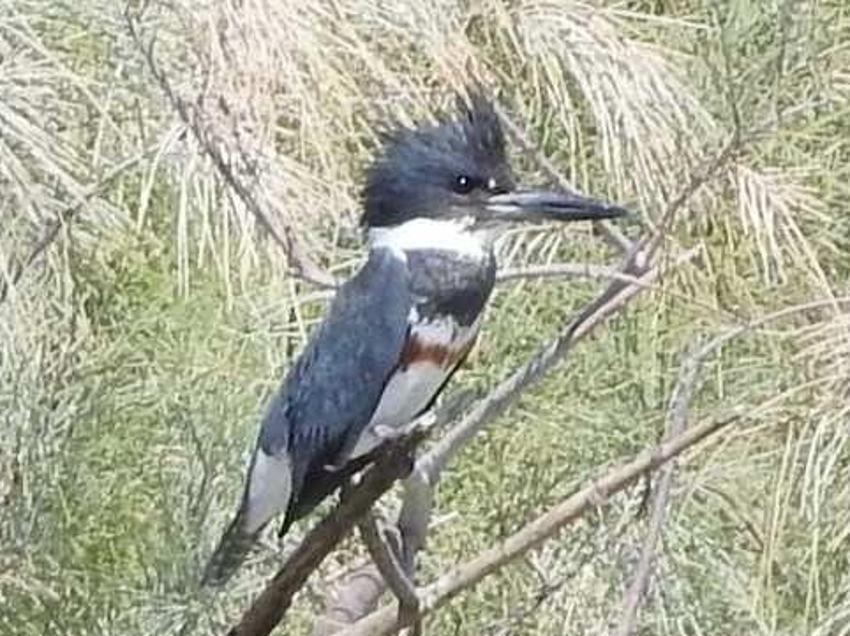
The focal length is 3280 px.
Q: Does the point at (x=171, y=367) appear closer to the camera than the belted kingfisher in this picture? Answer yes or no.
A: no
Q: How far away from the viewer does the bare branch at (x=457, y=578) sit in m?
A: 1.75
Q: How far is the point at (x=159, y=162) from where the picture was taken in m?
A: 2.10
